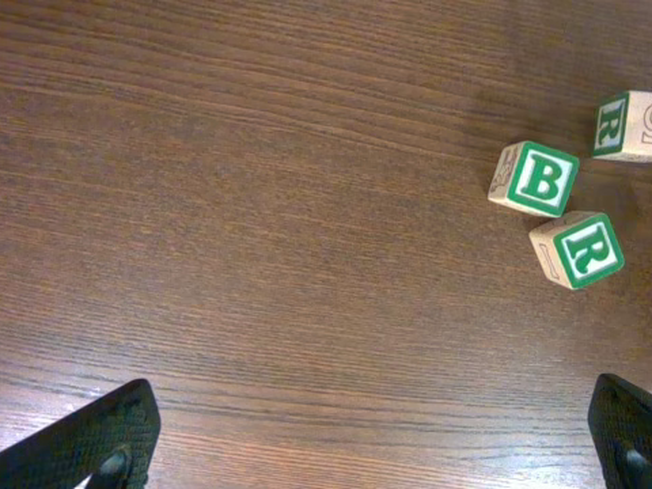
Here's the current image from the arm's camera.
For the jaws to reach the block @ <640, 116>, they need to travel 12.7 centimetres to the right, 3.6 centimetres up and 14.6 centimetres forward.
